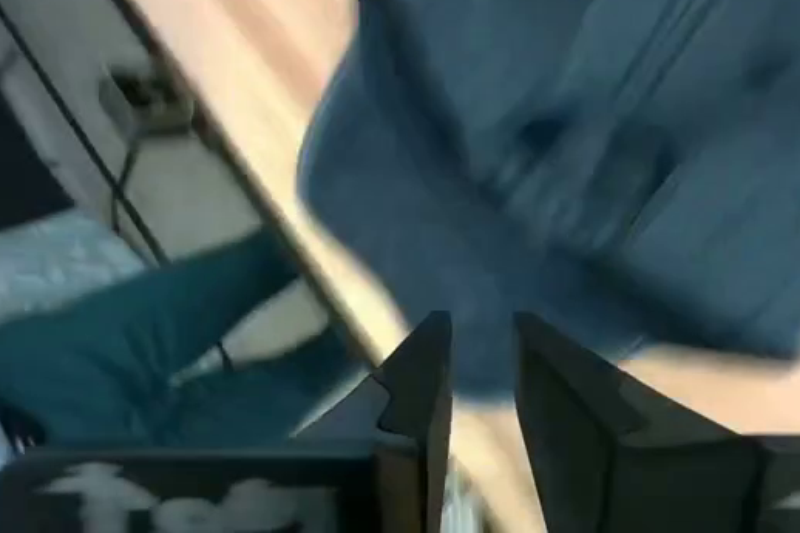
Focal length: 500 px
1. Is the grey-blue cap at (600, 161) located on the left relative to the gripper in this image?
Nope
